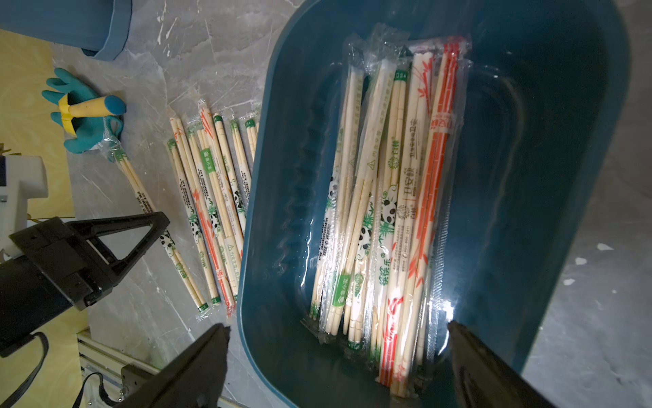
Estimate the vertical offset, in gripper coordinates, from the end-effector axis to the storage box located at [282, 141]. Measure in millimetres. Go 53 millimetres up.
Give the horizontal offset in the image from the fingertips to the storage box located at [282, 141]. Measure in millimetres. Estimate: 34 millimetres to the left.
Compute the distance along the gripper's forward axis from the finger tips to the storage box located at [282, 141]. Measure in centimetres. 9.9 centimetres in the pointing direction.
